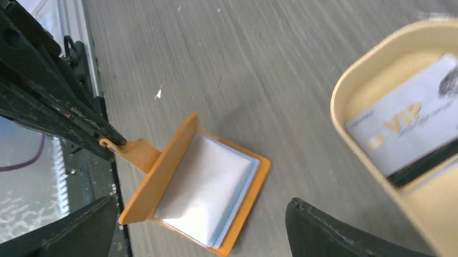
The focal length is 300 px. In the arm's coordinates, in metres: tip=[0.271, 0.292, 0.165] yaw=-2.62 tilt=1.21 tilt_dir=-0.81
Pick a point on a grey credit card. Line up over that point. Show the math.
Grey credit card: at (442, 110)
Where the gripper would land: (290, 223)
Gap right in the picture ≈ 0.123 m
Gap up in the picture ≈ 0.074 m
Picture right, in the arm's axes = (cos(yaw), sin(yaw)) = (cos(-2.62), sin(-2.62)) = (-0.867, -0.498)
Picture up, in the arm's axes = (-sin(yaw), cos(yaw)) = (0.498, -0.867)
Move = gap right × picture right + gap up × picture up = 0.123 × (-0.867, -0.498) + 0.074 × (0.498, -0.867) = (-0.070, -0.125) m
Target = tip + move = (0.271, 0.292) + (-0.070, -0.125) = (0.201, 0.167) m
Distance to move = √((-0.070)² + (-0.125)²) = 0.143 m
Already lined up (within 0.02 m)? 0.143 ≥ 0.02, so no
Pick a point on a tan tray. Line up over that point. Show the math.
Tan tray: at (450, 202)
Where the gripper would land: (290, 223)
Gap right in the picture ≈ 0.118 m
Gap up in the picture ≈ 0.009 m
Picture right, in the arm's axes = (cos(yaw), sin(yaw)) = (cos(-2.62), sin(-2.62)) = (-0.867, -0.498)
Picture up, in the arm's axes = (-sin(yaw), cos(yaw)) = (0.498, -0.867)
Move = gap right × picture right + gap up × picture up = 0.118 × (-0.867, -0.498) + 0.009 × (0.498, -0.867) = (-0.098, -0.067) m
Target = tip + move = (0.271, 0.292) + (-0.098, -0.067) = (0.173, 0.225) m
Distance to move = √((-0.098)² + (-0.067)²) = 0.119 m
Already lined up (within 0.02 m)? 0.119 ≥ 0.02, so no
